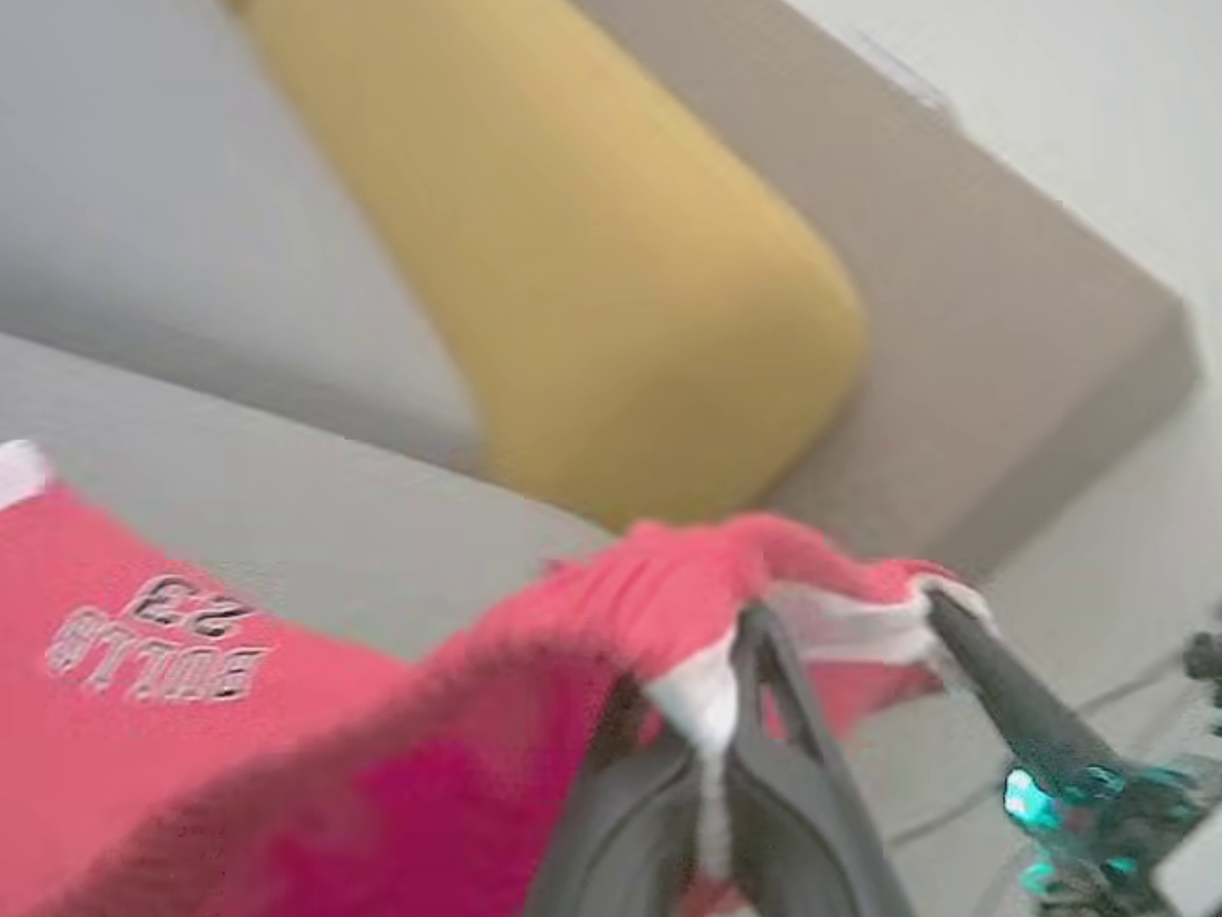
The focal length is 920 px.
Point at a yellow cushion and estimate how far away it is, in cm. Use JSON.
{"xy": [633, 292], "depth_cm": 85.6}
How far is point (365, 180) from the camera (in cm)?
106.1
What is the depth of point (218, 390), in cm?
67.0
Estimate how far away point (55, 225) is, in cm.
59.7
